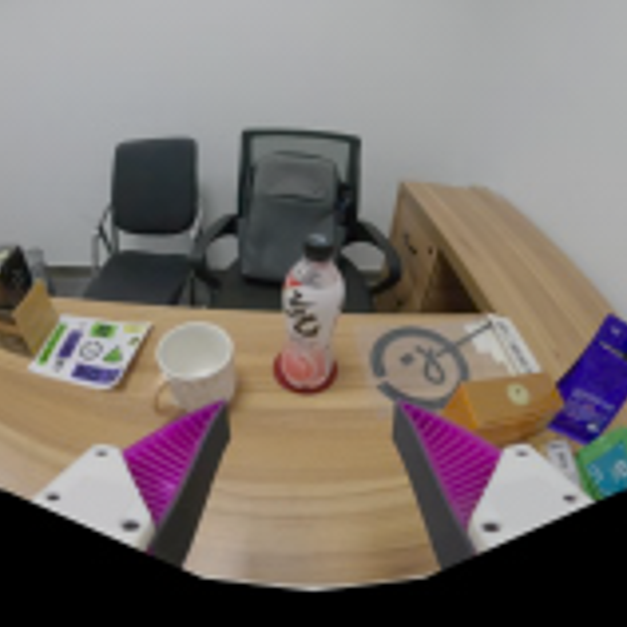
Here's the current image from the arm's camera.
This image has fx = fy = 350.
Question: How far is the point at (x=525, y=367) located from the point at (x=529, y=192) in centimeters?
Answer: 88.4 cm

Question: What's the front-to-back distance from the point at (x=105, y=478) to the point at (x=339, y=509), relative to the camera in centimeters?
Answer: 25.4 cm

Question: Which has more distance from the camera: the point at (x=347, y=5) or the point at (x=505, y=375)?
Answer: the point at (x=347, y=5)

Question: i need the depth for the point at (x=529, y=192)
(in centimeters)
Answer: 105.0 cm

